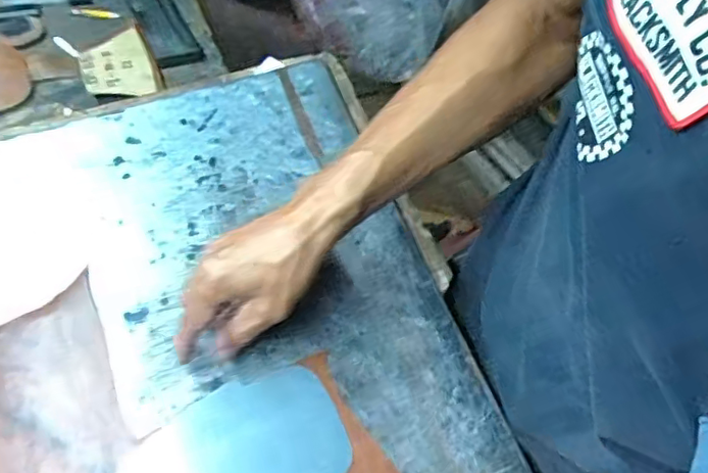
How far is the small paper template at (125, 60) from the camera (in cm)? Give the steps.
Edge pixels: (86, 89), (151, 55)
Physical size ≈ 8.4 cm
Apparent size = sqrt((151 - 86)^2 + (89 - 55)^2) = 73 px
Focal length ≈ 570 px
Distance from the camera = focal length * physical size / apparent size = 570 * 8.4 / 73 = 65.6 cm
